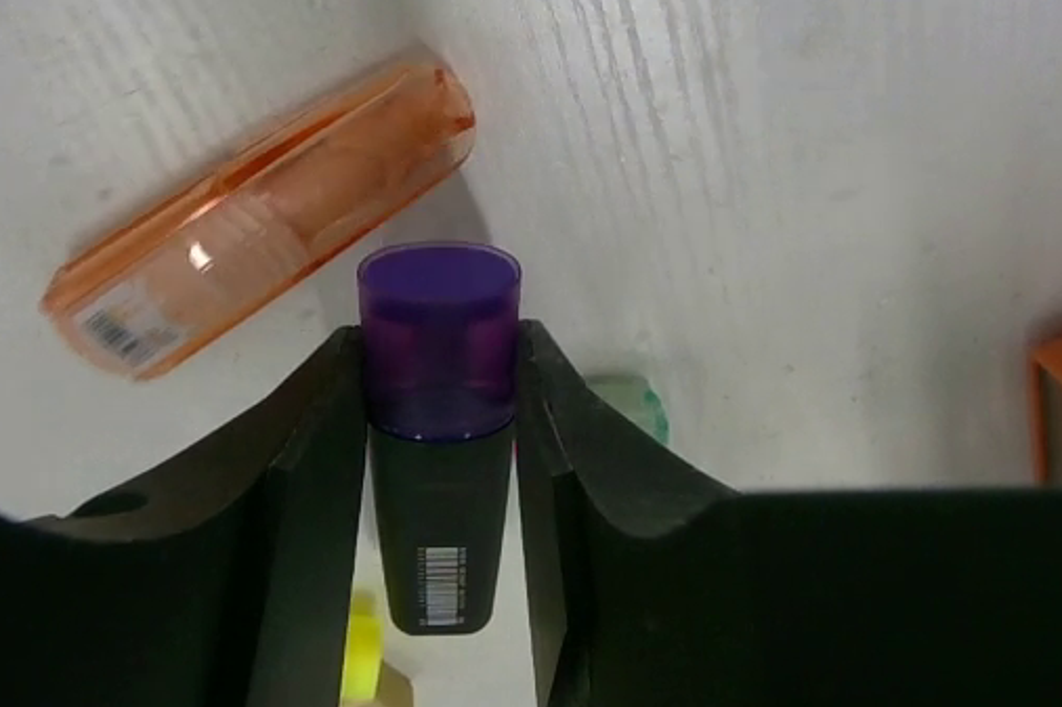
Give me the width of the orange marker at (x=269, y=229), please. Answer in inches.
About 1.0 in.

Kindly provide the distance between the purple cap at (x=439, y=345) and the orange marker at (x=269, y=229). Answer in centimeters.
About 3.5 cm.

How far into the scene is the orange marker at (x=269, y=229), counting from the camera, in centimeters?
About 14.0 cm.

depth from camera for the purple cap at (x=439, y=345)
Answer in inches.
About 5.2 in.

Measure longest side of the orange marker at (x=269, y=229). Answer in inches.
About 3.3 in.

